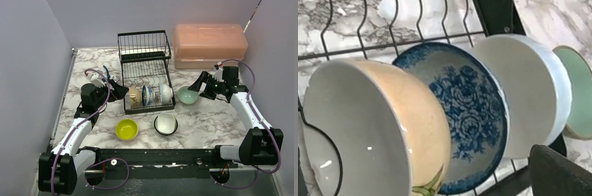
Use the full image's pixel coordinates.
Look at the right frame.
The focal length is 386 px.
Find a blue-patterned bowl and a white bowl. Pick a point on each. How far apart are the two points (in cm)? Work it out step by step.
Blue-patterned bowl: at (467, 111), depth ≈ 33.1 cm
White bowl: at (527, 95), depth ≈ 33.9 cm
Offset across the image ≈ 5.4 cm
Depth offset = 33.9 - 33.1 = 0.8 cm
Straight-line distance = sqrt(offset across the image^2 + depth offset^2) = sqrt(5.4^2 + 0.8^2) = 5.5 cm
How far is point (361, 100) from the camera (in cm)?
24.9
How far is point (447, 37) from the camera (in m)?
0.431
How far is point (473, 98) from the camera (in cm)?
32.6
